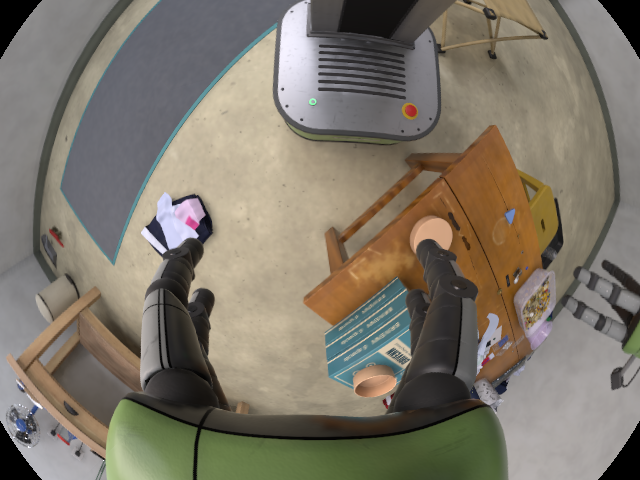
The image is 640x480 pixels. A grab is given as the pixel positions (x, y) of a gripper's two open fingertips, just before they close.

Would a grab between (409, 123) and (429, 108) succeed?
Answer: No

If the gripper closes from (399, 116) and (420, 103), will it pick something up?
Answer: Yes

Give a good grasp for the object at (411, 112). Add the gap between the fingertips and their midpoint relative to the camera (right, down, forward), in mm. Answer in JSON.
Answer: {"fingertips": [[405, 101], [416, 120]], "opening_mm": 57, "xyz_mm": [238, -338, 478]}

